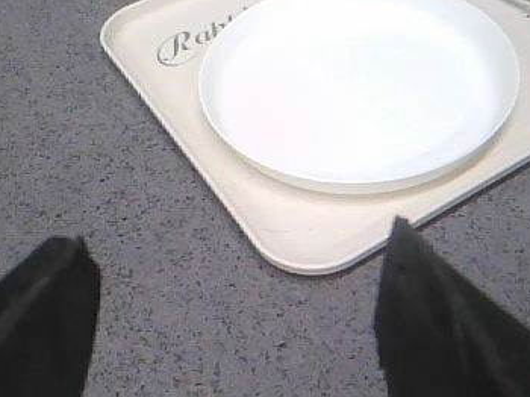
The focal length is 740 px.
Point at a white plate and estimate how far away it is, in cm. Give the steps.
Position in the image: (349, 87)
Opposite edges: (199, 86), (517, 86)
Span in the image = 517 - 199 = 318 px
Physical span ~ 18.1 cm
Distance = focal length * physical span / span in the image = 740 * 18.1 / 318 = 42.1 cm
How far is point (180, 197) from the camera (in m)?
0.402
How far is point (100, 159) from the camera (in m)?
0.432
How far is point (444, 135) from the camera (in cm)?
40.5
